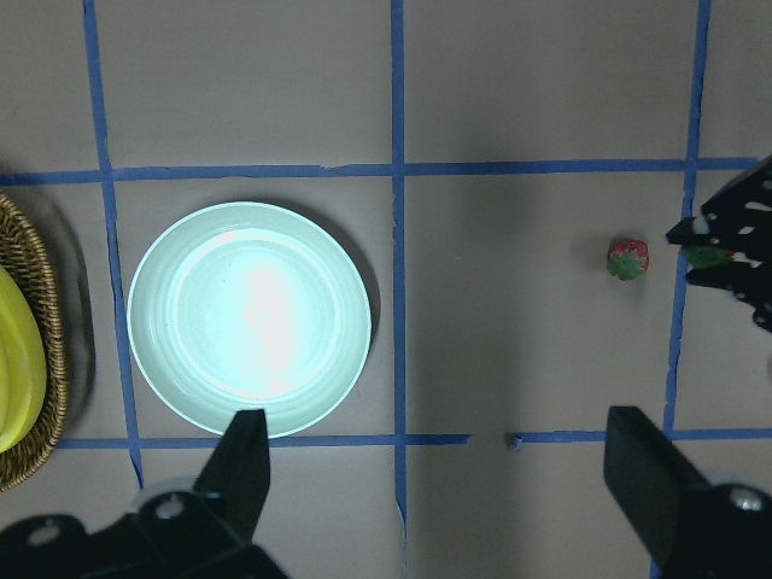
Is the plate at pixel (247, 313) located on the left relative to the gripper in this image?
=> Yes
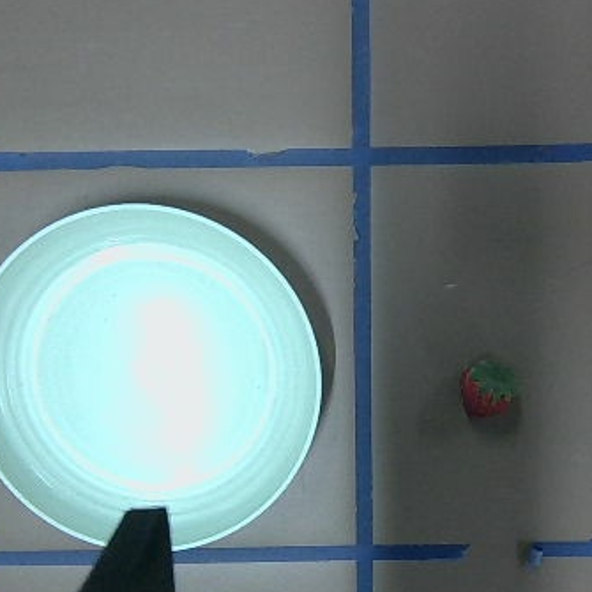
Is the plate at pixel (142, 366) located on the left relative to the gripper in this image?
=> Yes
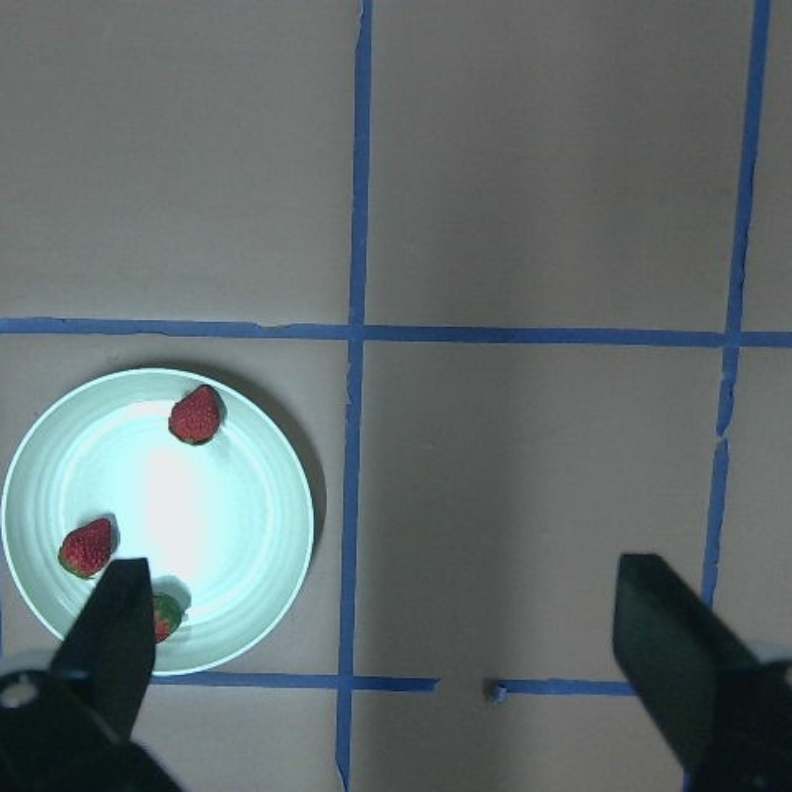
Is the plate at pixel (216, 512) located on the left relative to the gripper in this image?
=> Yes
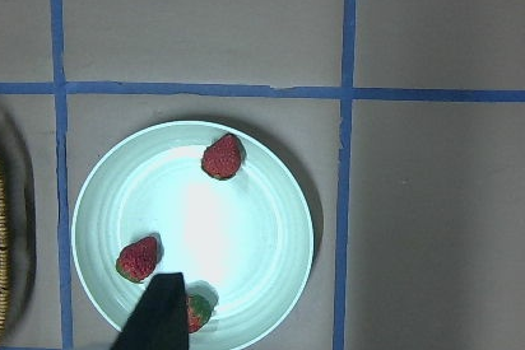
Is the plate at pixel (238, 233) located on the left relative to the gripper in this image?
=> Yes
